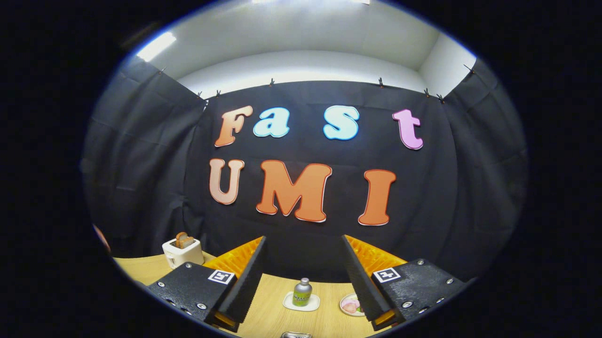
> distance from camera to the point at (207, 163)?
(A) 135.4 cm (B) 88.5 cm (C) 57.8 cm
B
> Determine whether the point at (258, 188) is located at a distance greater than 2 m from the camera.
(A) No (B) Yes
A
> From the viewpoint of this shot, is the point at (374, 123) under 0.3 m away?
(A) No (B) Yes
A
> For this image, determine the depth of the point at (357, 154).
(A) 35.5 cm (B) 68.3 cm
B
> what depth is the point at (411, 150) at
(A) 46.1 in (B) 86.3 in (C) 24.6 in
C
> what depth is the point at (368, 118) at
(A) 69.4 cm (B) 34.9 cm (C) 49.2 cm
A
